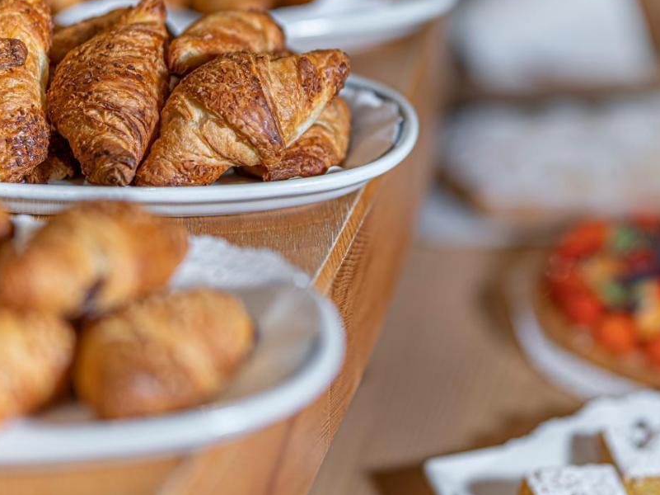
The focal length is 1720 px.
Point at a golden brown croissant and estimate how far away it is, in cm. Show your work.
Position in the image: (240, 115)
Opposite edges: (136, 174), (347, 58)
Size in pixels = √((347 − 136)² + (174 − 58)²) = 241 px
Actual size ≈ 11.2 cm
Distance = focal length × actual size ÷ size in pixels = 1720 × 11.2 ÷ 241 = 79.9 cm
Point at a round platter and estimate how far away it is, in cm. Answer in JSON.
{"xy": [313, 24], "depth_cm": 99.1}
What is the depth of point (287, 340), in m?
0.691
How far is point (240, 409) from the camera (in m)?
0.658
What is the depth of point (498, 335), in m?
1.205
